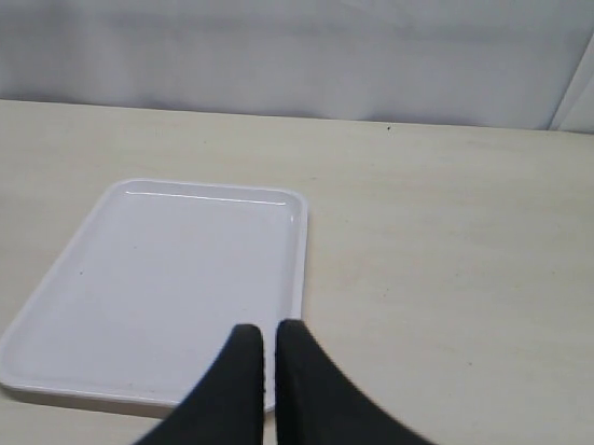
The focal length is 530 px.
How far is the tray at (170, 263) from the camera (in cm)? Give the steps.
Physical size ≈ 20.0 cm
Opposite edges: (40, 283), (301, 304)
Size in pixels = √((301 − 40)² + (304 − 283)²) = 262 px
Distance = focal length × physical size ÷ size in pixels = 530 × 20.0 ÷ 262 = 40.5 cm
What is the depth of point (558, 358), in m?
0.367
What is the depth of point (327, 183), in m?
0.566
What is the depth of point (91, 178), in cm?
56.6
